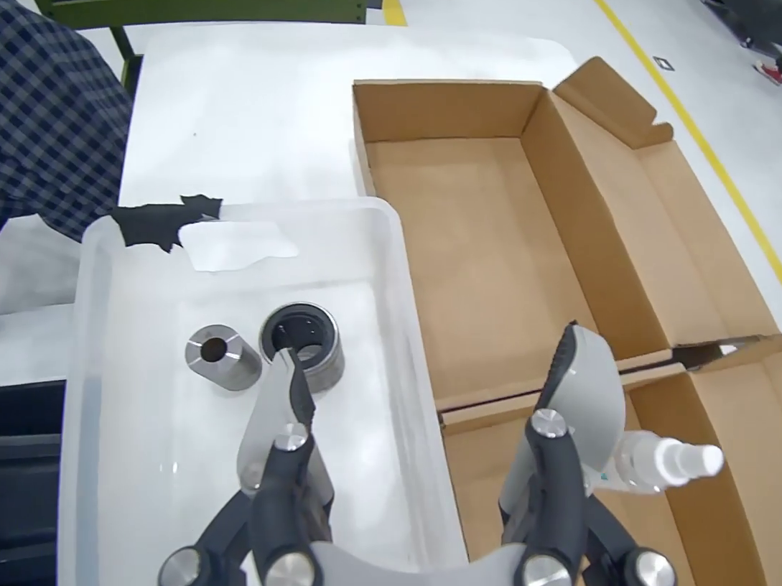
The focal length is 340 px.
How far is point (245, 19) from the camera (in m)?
0.687
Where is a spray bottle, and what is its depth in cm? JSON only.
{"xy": [645, 464], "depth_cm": 19.7}
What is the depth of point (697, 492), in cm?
27.6
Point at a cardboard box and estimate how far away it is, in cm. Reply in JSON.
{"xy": [543, 209], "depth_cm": 39.2}
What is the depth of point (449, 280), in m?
0.341
